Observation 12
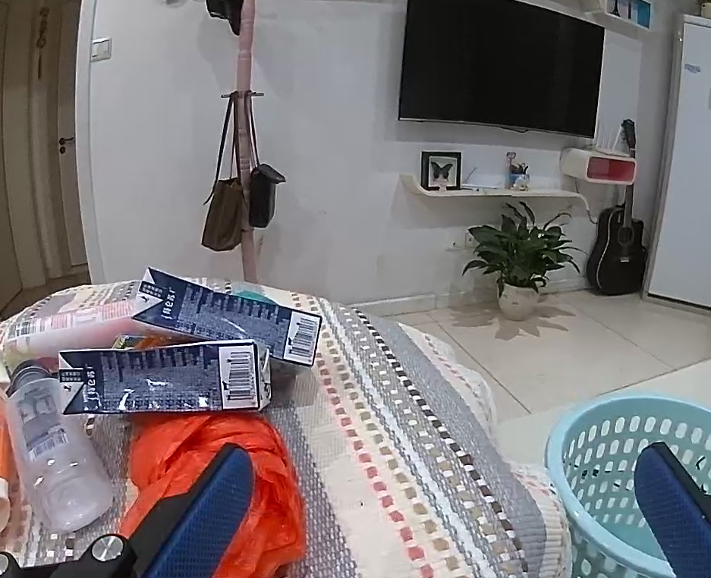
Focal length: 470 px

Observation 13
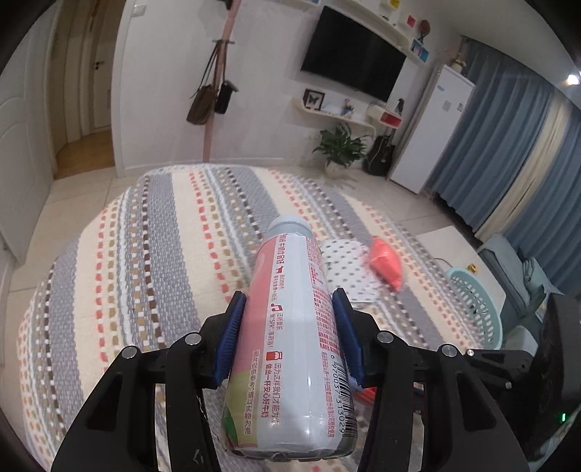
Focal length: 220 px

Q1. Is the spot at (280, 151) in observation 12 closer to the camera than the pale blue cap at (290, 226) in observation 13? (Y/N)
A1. N

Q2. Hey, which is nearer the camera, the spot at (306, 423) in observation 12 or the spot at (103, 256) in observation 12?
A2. the spot at (306, 423) in observation 12

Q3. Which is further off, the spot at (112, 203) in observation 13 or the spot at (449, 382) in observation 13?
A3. the spot at (112, 203) in observation 13

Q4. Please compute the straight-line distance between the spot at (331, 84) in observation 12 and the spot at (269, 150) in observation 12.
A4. 1.2 feet

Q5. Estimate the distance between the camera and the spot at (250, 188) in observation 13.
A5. 1.0 feet

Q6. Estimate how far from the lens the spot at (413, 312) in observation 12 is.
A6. 7.3 feet

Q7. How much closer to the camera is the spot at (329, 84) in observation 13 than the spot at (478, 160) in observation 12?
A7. 1.7 feet

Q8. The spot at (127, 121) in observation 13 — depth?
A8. 3.5 feet

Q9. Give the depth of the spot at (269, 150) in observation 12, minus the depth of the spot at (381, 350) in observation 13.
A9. 5.7 feet

